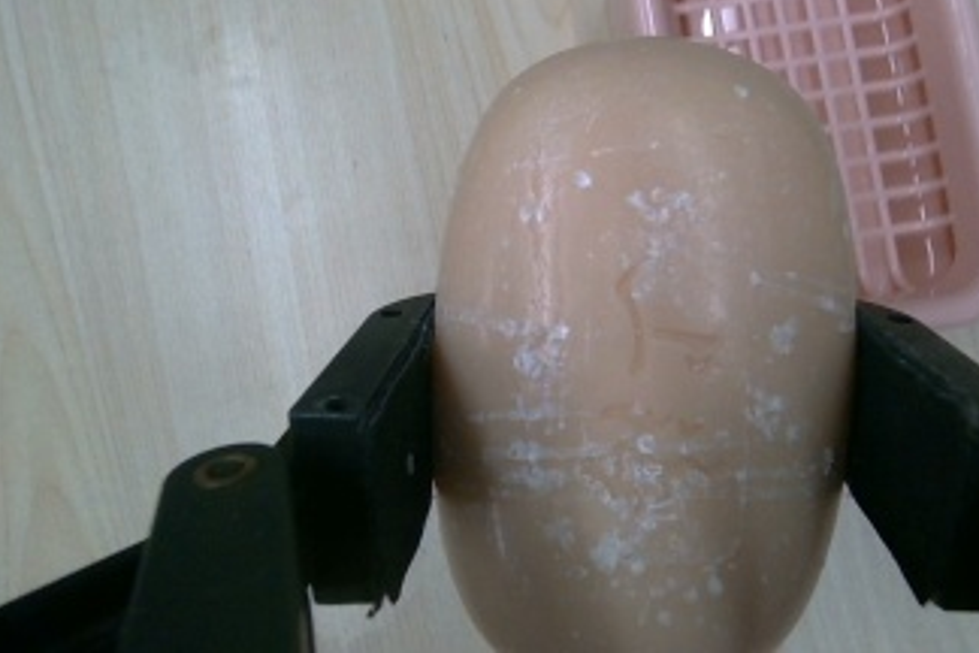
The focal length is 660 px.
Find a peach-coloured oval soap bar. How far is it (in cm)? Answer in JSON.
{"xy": [648, 282], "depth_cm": 6.9}
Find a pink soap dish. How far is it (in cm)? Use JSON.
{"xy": [835, 1], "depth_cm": 17.8}
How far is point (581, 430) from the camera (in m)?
0.069
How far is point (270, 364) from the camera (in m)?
0.185
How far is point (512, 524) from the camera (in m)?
0.073
